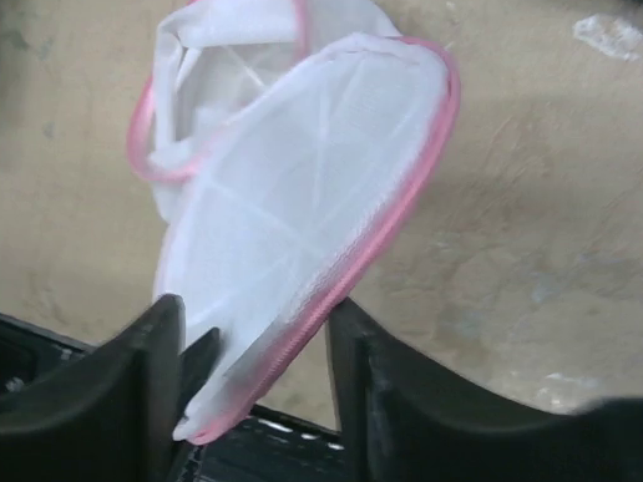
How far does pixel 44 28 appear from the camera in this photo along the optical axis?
1.463 ft

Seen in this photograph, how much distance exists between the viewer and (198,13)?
345 mm

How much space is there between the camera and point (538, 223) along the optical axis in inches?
11.70

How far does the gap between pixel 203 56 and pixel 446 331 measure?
0.763ft

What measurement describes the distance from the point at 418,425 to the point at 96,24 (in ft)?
1.466

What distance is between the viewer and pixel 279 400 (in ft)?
1.207

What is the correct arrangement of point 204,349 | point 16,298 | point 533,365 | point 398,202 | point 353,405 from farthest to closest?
point 16,298 > point 533,365 > point 204,349 > point 398,202 > point 353,405

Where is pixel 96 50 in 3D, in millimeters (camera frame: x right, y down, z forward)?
(-182, -154, 421)

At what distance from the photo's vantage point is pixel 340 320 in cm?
12.7

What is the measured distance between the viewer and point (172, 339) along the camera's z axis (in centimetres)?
12.3

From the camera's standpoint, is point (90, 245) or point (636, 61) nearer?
point (636, 61)

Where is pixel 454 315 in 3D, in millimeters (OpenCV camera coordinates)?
(74, 43, 318)

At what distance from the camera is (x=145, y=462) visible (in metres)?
0.096

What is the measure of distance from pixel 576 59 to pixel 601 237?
0.090 metres

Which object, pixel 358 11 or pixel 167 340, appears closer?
pixel 167 340

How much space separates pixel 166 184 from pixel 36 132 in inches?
7.76

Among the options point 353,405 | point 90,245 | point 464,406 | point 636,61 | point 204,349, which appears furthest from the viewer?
point 90,245

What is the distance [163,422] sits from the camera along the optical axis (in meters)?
0.114

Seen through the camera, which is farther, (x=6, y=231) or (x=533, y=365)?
(x=6, y=231)

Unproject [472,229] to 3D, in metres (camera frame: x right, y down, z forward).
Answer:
(0.083, -0.006, 0.311)

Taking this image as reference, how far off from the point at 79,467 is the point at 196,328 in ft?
0.465

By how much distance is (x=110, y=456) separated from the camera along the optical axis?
0.074 metres

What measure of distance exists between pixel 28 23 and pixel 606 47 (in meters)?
0.445
